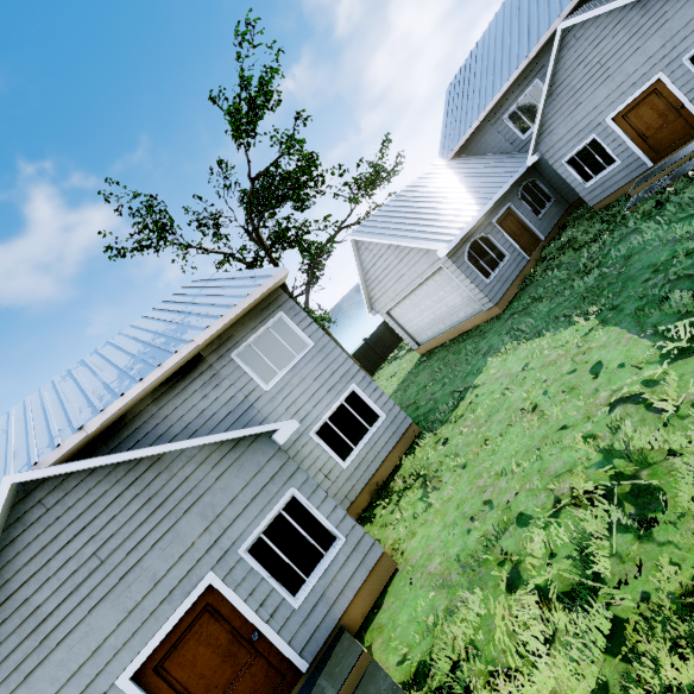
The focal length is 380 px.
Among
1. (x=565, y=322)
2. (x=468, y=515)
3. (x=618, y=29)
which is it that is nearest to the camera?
(x=468, y=515)

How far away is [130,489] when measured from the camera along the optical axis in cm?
607

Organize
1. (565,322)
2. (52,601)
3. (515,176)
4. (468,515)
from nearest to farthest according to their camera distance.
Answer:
(52,601)
(468,515)
(565,322)
(515,176)

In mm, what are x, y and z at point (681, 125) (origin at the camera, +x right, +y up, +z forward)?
(10313, 6845, 11871)

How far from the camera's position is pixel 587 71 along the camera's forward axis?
12356 mm

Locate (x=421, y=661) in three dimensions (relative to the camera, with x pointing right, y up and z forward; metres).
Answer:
(1.02, -4.35, 5.33)

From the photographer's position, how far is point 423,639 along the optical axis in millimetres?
5553

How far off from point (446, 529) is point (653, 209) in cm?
1075

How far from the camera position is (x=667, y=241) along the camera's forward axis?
914 centimetres

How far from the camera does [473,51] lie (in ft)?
67.3

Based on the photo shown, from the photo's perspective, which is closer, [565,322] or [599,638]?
[599,638]

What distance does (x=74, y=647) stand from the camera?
17.4 feet

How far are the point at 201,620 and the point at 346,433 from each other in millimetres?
5650

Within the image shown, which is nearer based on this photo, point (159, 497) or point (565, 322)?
point (159, 497)

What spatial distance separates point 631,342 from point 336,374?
22.7ft

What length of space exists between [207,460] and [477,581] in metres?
4.65

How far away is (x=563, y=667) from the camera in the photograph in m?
3.80

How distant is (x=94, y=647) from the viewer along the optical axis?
5360mm

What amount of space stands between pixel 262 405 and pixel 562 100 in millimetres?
14387

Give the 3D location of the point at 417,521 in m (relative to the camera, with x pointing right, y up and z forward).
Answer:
(1.47, -3.62, 7.99)

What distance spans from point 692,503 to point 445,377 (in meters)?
9.77

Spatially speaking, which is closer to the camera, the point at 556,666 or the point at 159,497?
the point at 556,666

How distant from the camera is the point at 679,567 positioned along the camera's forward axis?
4074mm
